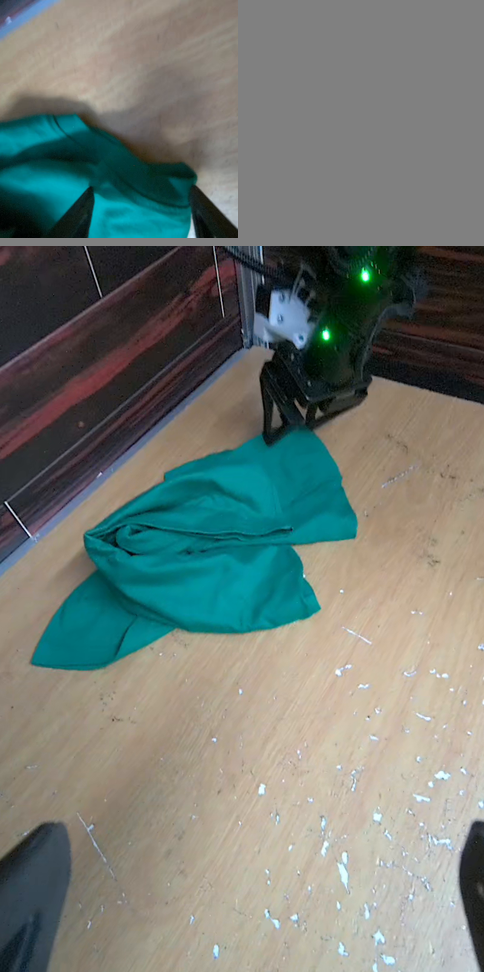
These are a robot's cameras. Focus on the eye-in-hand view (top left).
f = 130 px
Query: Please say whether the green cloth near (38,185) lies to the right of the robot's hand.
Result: no
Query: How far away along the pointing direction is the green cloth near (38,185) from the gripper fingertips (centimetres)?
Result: 2.0cm
